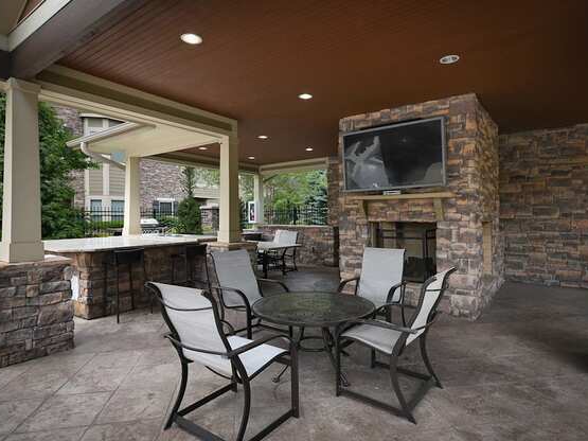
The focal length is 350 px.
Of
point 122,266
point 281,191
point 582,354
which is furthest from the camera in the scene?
point 281,191

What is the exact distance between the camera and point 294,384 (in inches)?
85.6

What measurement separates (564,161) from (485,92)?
284cm

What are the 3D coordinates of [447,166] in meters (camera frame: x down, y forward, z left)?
(-0.70, 4.46, -2.00)

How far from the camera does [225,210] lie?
5.48 metres

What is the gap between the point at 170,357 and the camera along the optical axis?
3.21 meters

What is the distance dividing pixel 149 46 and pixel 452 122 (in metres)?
3.59

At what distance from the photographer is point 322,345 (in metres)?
3.45

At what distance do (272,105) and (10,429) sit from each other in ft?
13.7

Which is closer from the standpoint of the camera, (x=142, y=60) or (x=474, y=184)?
(x=142, y=60)

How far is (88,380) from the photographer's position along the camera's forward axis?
111 inches

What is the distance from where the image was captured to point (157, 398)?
252 cm

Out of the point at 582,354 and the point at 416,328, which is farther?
the point at 582,354

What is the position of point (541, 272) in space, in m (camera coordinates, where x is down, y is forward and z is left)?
(0.94, 6.07, -4.43)

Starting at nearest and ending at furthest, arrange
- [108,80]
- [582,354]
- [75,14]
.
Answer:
1. [75,14]
2. [582,354]
3. [108,80]

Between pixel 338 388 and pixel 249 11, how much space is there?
2820 millimetres

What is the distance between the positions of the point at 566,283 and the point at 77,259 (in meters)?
7.69

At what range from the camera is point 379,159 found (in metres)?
4.82

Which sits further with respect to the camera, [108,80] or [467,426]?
[108,80]

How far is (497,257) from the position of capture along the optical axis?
5.85 m

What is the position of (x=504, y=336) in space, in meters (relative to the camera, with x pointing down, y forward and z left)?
(1.23, 3.62, -2.24)

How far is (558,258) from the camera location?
5.93 meters

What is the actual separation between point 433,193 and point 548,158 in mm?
3101
